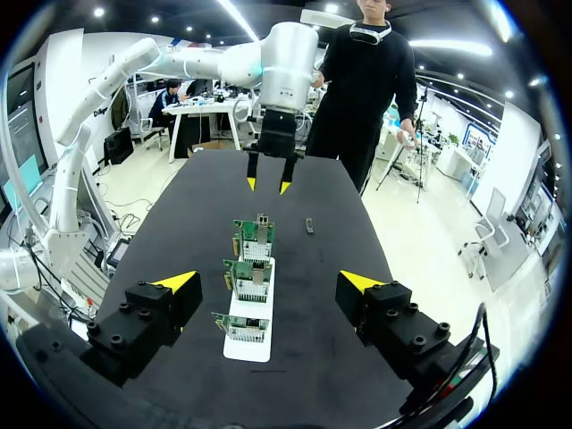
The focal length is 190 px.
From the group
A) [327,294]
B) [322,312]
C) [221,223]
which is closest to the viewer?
[322,312]

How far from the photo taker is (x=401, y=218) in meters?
1.77

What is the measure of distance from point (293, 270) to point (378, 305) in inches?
13.36

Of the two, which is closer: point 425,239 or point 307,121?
point 425,239

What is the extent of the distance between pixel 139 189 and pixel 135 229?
2.195 ft

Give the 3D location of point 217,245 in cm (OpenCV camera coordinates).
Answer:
(-13.7, 8.6, 42.7)

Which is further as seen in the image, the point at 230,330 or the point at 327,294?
the point at 327,294

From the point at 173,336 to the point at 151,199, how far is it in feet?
6.74

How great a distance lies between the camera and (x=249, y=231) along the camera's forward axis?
0.971ft

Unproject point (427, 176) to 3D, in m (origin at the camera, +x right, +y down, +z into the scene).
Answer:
(2.425, -0.516, 2.263)

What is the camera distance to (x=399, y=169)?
2.69 meters

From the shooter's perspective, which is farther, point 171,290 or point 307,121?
point 307,121

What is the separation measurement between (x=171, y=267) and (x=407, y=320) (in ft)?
1.43

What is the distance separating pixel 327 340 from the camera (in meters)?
0.27

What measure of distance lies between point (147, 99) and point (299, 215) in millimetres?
3706

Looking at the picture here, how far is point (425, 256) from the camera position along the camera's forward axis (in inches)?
53.95

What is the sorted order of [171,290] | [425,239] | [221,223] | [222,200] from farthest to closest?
[425,239] > [222,200] > [221,223] > [171,290]

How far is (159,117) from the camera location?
2.22 metres

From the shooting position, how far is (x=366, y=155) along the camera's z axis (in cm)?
89.3

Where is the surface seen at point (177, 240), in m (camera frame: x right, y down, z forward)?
(-0.246, 0.080, 0.424)

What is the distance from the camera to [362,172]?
3.139 ft

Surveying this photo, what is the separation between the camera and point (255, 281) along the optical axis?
25.8cm

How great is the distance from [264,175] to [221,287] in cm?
42.5
